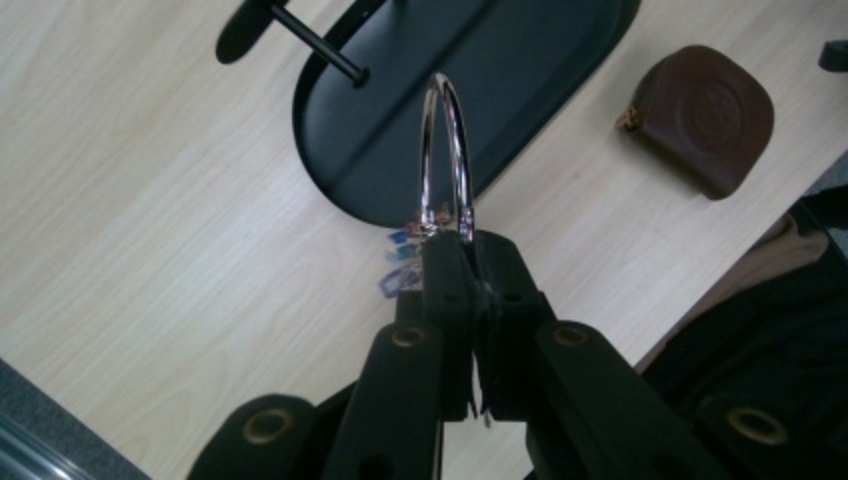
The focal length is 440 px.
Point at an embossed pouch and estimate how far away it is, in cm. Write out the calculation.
Location: (699, 115)
Edge pixels: (651, 72), (757, 159)
Apparent span = √((757 - 651)² + (159 - 72)²) = 137 px
Real span ≈ 10.7 cm
Distance from the camera = focal length × real span / apparent span = 440 × 10.7 / 137 = 34.4 cm
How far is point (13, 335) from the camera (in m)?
0.321
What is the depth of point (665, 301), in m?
0.360
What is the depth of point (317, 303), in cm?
33.8
